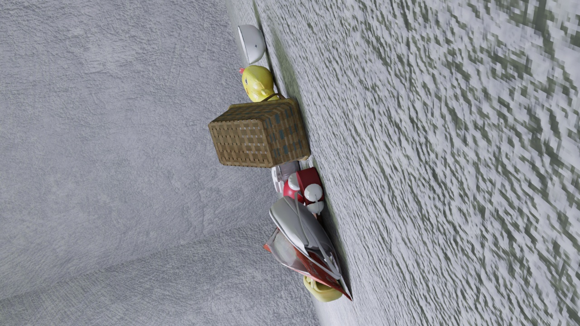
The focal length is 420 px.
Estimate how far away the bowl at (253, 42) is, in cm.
121.0
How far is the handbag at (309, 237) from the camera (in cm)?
100.0
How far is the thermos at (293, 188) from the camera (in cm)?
119.5
